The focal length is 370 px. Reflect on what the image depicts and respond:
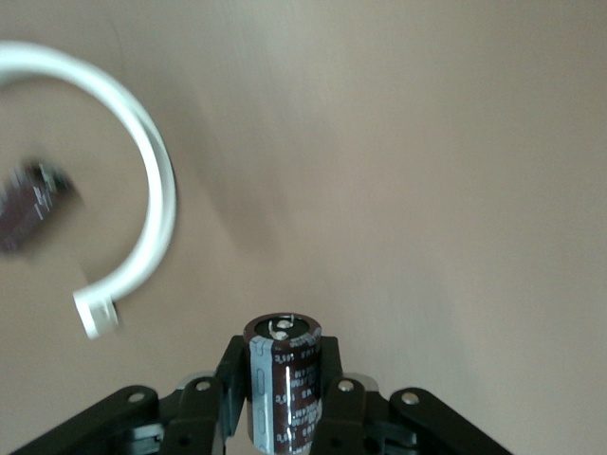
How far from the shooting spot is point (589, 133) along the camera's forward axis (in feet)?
0.758

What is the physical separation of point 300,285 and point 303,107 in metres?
0.119

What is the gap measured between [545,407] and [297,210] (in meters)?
0.236

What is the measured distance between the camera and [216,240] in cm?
25.2

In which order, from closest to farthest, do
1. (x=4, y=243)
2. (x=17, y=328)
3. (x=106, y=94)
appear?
(x=106, y=94)
(x=4, y=243)
(x=17, y=328)

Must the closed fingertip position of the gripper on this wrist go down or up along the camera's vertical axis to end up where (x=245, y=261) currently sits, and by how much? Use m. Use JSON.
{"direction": "up", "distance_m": 0.042}

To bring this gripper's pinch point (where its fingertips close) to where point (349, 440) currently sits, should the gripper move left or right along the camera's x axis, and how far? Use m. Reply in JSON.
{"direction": "right", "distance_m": 0.020}

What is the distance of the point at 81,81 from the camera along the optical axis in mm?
214

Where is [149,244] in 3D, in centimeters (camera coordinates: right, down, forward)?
(-10.0, 0.8, 23.3)

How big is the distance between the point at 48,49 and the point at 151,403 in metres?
0.235

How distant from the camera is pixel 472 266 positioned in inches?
9.88

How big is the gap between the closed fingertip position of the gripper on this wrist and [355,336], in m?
0.110

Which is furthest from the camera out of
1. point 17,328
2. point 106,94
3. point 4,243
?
point 17,328

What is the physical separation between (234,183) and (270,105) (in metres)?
0.055

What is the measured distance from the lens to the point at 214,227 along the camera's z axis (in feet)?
0.820

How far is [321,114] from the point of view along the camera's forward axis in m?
0.233

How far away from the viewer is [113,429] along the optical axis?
0.097 metres

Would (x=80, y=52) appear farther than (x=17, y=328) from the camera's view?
No

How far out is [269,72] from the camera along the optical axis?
0.228 m

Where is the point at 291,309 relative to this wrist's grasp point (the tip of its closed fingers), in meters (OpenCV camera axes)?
(0.000, -0.007, 0.096)

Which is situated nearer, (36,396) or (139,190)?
(139,190)

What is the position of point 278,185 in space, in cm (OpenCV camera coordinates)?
(-1.9, -3.1, 24.3)

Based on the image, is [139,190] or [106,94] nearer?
[106,94]

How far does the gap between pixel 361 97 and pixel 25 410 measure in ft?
1.125

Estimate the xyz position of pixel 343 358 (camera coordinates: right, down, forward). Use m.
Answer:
(0.027, 0.093, 0.268)

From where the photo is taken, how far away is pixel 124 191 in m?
0.246

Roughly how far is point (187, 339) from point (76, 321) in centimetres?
8.3
